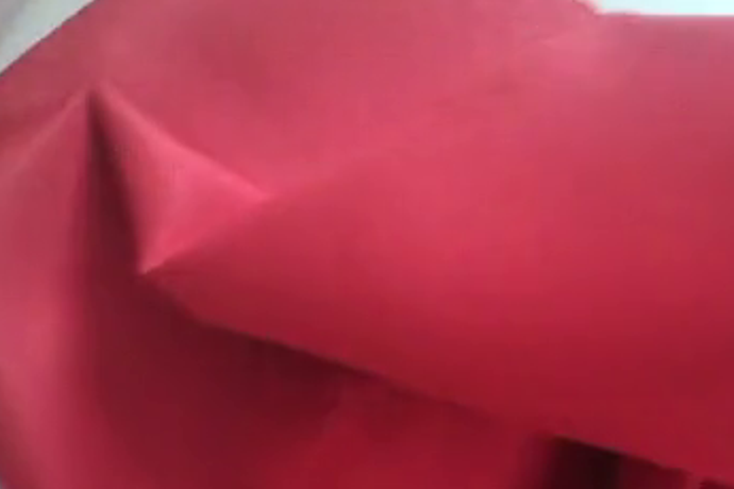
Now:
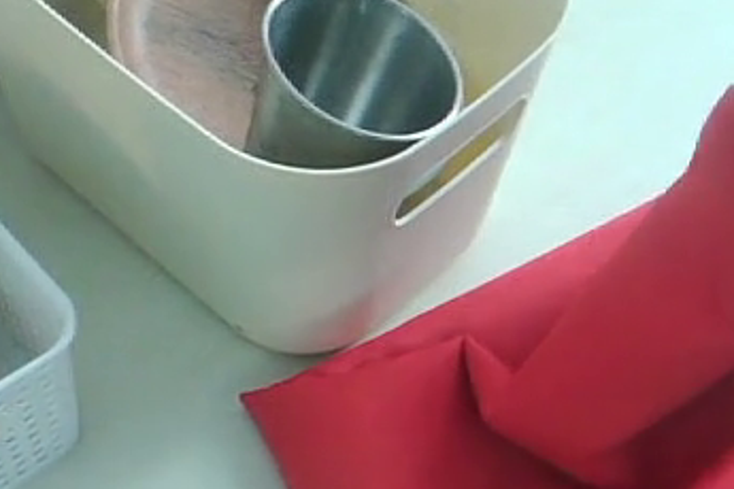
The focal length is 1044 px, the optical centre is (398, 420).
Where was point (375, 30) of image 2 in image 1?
out of view
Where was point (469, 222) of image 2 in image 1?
out of view
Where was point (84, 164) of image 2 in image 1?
out of view
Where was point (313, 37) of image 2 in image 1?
out of view
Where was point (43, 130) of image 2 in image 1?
out of view
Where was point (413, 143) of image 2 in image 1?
out of view
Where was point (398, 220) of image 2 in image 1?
out of view
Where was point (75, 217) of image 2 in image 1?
out of view
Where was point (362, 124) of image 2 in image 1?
out of view
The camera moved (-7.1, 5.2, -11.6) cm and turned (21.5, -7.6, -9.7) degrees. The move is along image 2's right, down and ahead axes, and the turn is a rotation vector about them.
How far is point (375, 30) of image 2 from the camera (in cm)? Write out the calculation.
In image 1: out of view, so can't triangulate
Estimated depth ≈ 41.0 cm
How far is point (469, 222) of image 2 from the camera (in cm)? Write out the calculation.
In image 1: out of view, so can't triangulate
Estimated depth ≈ 49.2 cm
